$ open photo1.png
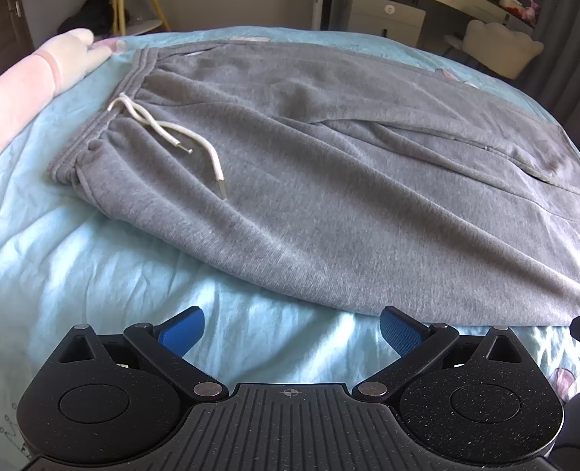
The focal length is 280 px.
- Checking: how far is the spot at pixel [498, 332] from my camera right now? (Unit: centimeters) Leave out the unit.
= 7.5
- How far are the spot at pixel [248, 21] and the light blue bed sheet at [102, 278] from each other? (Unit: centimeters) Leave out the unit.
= 193.6
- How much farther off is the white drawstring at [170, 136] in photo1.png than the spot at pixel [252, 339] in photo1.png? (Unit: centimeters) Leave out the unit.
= 8.7
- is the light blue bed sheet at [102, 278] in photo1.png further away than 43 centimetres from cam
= No
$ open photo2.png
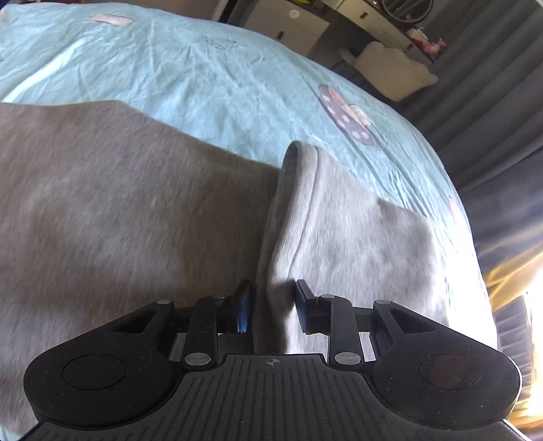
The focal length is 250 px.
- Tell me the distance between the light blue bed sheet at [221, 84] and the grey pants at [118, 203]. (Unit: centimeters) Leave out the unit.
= 20.1
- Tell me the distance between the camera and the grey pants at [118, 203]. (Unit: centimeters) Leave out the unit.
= 13.5
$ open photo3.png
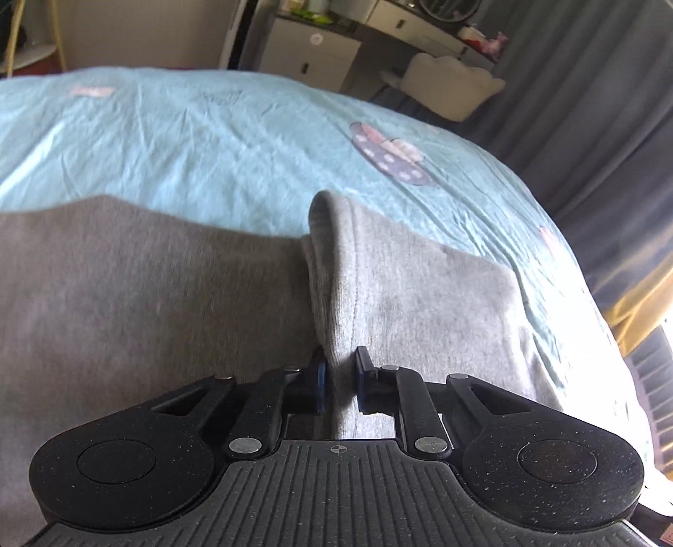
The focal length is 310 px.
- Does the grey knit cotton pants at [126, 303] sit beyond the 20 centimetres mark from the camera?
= No
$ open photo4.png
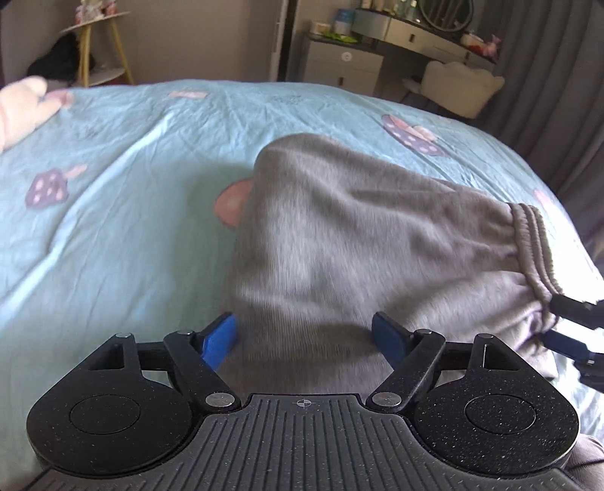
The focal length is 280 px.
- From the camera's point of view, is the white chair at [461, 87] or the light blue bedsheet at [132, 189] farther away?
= white chair
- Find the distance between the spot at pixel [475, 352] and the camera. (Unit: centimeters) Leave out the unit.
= 7.6
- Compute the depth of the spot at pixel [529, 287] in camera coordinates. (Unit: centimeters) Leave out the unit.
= 18.9
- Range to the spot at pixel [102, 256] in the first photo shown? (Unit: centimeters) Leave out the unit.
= 21.5
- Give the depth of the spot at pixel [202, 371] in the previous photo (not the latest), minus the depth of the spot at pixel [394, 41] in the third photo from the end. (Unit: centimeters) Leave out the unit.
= -92.4
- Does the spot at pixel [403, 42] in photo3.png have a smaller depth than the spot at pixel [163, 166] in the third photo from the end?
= No
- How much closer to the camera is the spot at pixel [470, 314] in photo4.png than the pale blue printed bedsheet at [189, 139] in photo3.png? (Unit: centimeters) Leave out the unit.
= 10.9
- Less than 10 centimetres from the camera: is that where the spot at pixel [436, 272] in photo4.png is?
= No
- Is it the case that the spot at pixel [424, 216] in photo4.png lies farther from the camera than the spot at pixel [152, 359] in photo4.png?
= Yes
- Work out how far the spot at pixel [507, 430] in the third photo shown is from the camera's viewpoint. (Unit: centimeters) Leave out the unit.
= 6.0
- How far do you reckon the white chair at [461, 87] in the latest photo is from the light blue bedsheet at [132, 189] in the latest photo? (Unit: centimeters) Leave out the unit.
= 148.1
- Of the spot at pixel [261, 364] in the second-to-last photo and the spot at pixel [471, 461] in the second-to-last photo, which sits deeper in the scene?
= spot at pixel [261, 364] in the second-to-last photo
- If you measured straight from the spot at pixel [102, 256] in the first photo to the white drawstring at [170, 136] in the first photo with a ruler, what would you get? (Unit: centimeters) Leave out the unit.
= 14.7
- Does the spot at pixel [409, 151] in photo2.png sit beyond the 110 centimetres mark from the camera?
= No
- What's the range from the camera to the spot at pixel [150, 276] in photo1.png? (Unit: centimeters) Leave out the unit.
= 20.8
